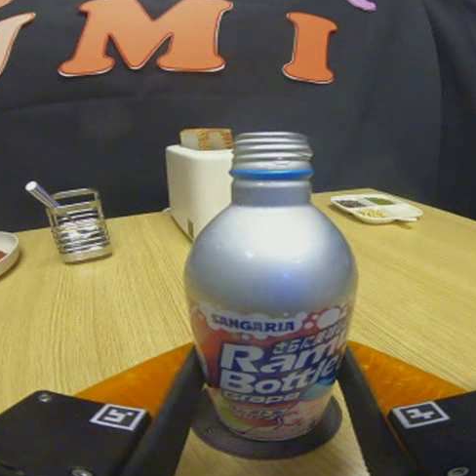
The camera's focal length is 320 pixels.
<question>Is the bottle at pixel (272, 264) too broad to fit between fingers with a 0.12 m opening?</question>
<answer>No</answer>
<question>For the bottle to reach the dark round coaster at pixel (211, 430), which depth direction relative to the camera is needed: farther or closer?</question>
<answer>farther</answer>
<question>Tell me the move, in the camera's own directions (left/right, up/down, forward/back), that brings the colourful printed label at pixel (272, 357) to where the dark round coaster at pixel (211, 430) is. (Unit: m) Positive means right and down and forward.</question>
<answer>(-0.029, +0.070, +0.038)</answer>
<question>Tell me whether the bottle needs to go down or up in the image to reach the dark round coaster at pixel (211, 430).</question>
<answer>down</answer>
